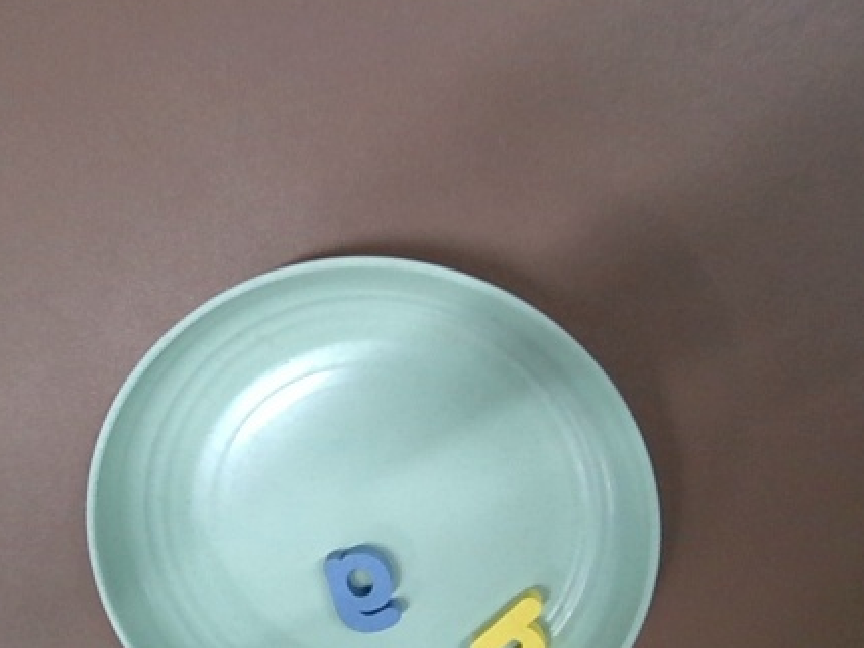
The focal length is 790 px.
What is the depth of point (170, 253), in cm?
27.4
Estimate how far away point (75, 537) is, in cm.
30.7
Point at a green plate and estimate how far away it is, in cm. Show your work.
Location: (235, 404)
Edge pixels: (87, 523), (659, 523)
Size in the image = 659 - 87 = 572 px
True size ~ 19.7 cm
Depth = focal length * true size / size in the image = 790 * 19.7 / 572 = 27.2 cm
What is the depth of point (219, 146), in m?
0.263
